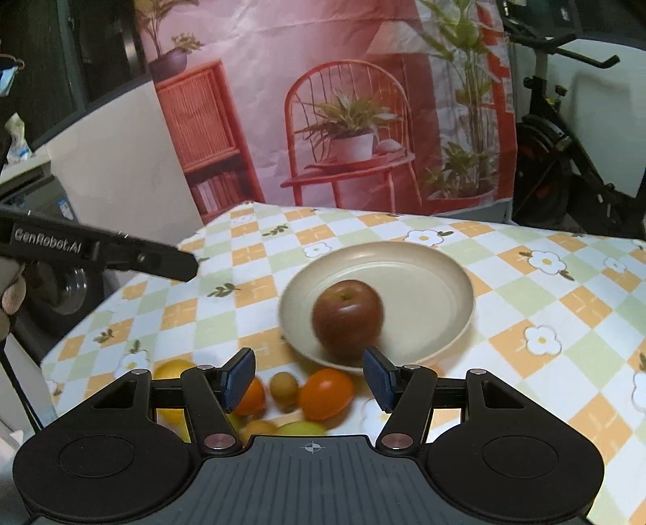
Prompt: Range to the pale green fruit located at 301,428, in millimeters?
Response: ~174 mm.

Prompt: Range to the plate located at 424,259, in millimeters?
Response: ~327 mm.

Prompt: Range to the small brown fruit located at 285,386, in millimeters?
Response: ~227 mm.

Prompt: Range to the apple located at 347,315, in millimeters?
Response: ~227 mm.

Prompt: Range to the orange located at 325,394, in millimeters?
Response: ~206 mm.

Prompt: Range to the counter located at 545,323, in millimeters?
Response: ~225 mm.

